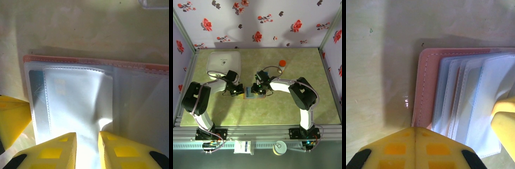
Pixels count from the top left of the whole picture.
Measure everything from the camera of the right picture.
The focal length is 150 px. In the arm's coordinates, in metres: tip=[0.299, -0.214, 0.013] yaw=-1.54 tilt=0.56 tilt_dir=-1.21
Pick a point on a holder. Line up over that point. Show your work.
Holder: at (425, 88)
Where the gripper would land: (415, 125)
Error right in the image ≈ 0.005 m
Error up in the image ≈ 0.028 m
Image right, in the arm's axes = (cos(yaw), sin(yaw)) = (cos(-1.54), sin(-1.54)) = (0.031, -1.000)
Image up, in the arm's axes = (-sin(yaw), cos(yaw)) = (1.000, 0.031)
Move = error right × image right + error up × image up = 0.005 × (0.031, -1.000) + 0.028 × (1.000, 0.031) = (0.028, -0.004) m
Target = tip + move = (0.299, -0.214) + (0.028, -0.004) = (0.327, -0.218) m
Length of the move = √(0.028² + (-0.004)²) = 0.028 m
Lined up already (within 0.02 m)? 0.028 ≥ 0.02, so no
